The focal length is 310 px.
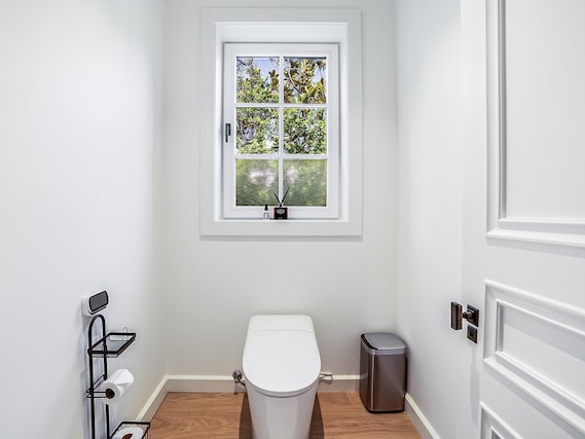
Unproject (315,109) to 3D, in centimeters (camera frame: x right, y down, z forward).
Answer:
(15, -73, 205)

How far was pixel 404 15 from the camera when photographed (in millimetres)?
1717

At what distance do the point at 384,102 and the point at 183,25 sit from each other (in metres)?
1.26

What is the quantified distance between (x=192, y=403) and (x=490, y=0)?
2107 mm

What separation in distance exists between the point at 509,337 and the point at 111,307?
132 centimetres

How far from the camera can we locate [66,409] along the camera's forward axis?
3.06 feet

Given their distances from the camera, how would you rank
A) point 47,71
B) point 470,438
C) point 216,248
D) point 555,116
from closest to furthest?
point 555,116 → point 47,71 → point 470,438 → point 216,248

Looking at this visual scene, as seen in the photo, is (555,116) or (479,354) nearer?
(555,116)

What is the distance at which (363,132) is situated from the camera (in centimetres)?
184

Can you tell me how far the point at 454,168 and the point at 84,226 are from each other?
1.40 m

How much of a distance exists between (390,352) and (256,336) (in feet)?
2.34

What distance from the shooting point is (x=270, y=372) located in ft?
4.10

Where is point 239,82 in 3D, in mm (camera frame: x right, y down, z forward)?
(-358, -907, 2045)

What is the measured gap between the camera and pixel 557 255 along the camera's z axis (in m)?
0.66

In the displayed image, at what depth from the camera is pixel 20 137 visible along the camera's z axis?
77 cm

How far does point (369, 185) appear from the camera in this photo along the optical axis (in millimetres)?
1847

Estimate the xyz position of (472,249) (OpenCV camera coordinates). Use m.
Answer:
(0.52, 0.09, 0.92)

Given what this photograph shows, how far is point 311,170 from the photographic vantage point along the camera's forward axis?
2.04m

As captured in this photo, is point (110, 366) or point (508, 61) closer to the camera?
point (508, 61)

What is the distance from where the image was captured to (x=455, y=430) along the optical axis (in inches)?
48.8

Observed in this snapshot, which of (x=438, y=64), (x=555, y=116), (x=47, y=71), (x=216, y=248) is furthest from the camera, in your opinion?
(x=216, y=248)

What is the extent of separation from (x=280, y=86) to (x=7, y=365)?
6.19 ft
